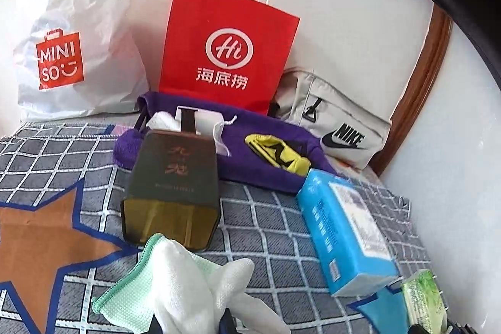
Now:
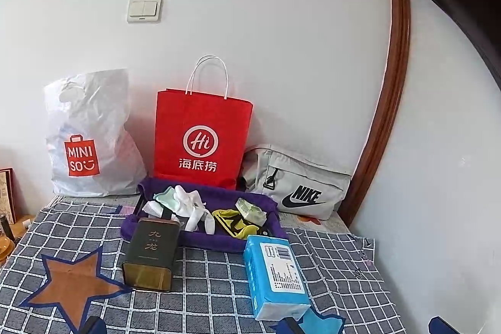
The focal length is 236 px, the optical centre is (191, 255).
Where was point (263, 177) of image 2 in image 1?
[301, 107]
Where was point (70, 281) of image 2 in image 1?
[29, 240]
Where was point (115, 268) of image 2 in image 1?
[105, 212]
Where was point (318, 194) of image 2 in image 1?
[361, 137]
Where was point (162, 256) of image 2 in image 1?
[200, 186]
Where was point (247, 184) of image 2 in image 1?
[280, 112]
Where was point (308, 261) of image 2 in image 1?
hidden
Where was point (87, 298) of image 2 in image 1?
[57, 269]
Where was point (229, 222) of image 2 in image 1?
[271, 152]
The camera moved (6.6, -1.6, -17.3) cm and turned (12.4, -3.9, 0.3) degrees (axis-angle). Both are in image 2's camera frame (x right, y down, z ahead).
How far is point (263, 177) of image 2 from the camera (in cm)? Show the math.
Match in image 1: (301, 107)
Lens distortion: too large to triangulate
Estimated depth ≈ 61.1 cm
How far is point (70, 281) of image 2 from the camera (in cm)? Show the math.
Match in image 1: (29, 240)
Lens distortion: too large to triangulate
Estimated depth ≈ 37.7 cm
